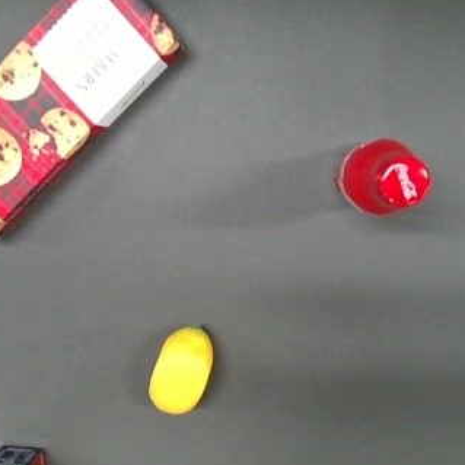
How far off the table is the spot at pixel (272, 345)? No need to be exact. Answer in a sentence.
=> Its height is 0in.
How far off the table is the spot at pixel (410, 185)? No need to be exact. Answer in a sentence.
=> Its height is 7in.
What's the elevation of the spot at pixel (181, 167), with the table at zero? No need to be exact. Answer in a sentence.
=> Its height is 0in.
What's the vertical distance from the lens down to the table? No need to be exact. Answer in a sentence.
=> The camera is at 20in.
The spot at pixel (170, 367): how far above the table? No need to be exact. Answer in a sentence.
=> Its height is 2in.
